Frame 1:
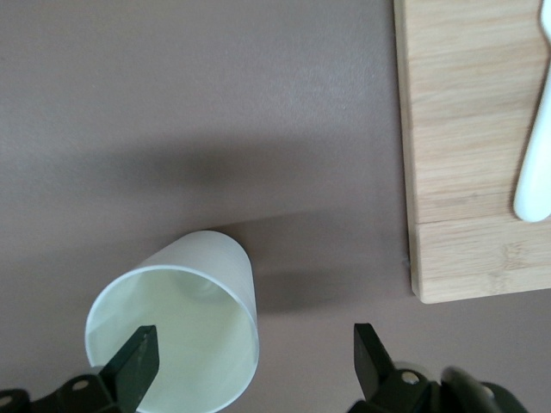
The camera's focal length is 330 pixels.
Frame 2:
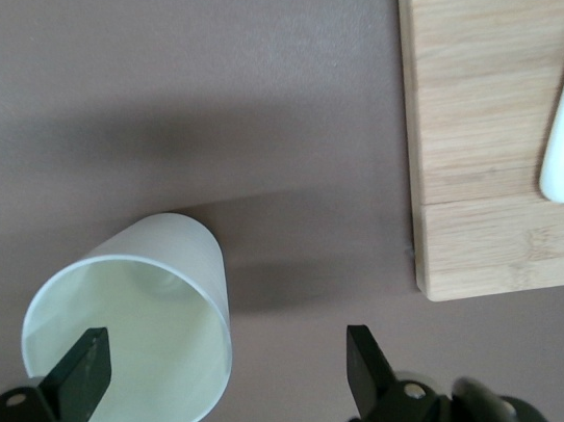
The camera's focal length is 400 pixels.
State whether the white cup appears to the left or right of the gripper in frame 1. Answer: left
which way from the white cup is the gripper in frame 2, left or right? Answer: right
